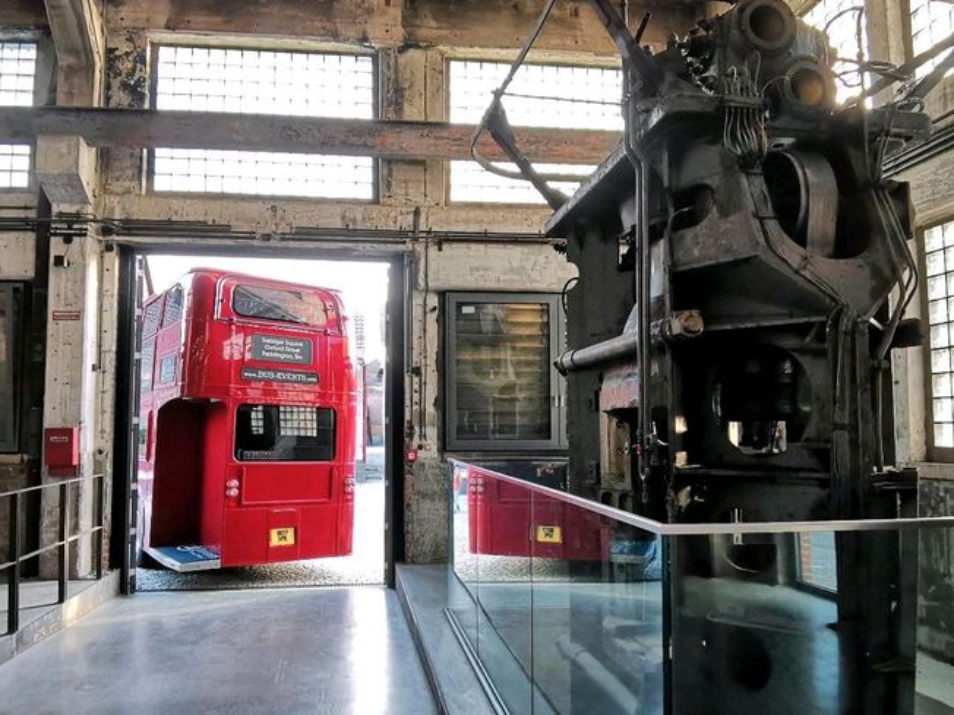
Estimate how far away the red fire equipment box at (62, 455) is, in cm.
535.5
